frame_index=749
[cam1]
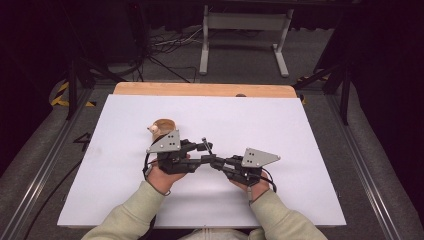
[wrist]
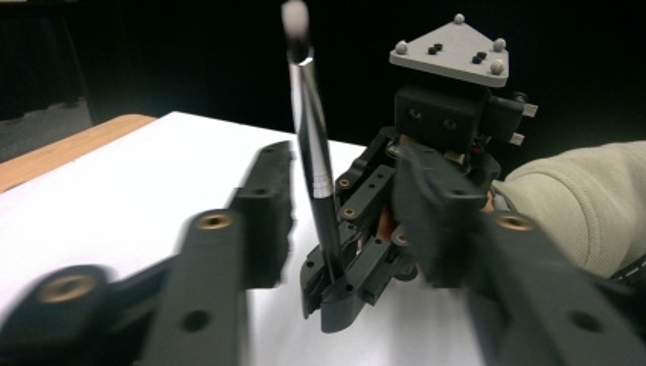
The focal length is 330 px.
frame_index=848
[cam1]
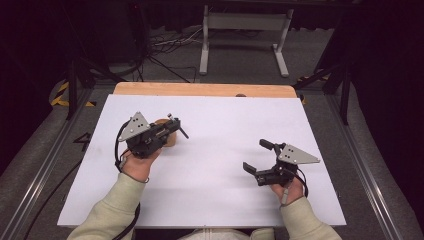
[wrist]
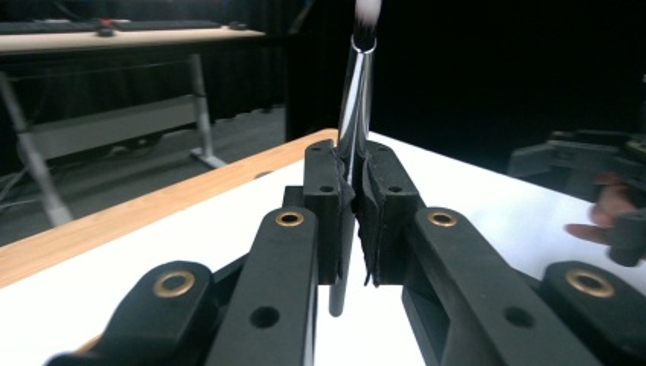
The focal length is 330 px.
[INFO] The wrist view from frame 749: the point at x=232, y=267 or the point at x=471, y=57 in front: the point at x=232, y=267
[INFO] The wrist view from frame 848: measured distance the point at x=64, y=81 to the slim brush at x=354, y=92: 188.8 centimetres
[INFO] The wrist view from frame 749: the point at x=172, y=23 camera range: 105.4 centimetres
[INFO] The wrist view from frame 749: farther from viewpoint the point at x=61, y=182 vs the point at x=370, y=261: the point at x=61, y=182
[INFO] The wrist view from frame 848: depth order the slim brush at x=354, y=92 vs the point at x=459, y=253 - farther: the slim brush at x=354, y=92
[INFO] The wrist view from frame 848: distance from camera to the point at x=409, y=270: 8.6 centimetres
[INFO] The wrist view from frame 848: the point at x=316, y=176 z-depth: 9.3 centimetres
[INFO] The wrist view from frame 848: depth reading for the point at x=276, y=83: 265.6 centimetres
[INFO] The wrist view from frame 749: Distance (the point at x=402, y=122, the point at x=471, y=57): 4.6 centimetres
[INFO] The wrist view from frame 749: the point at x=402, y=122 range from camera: 18.4 centimetres
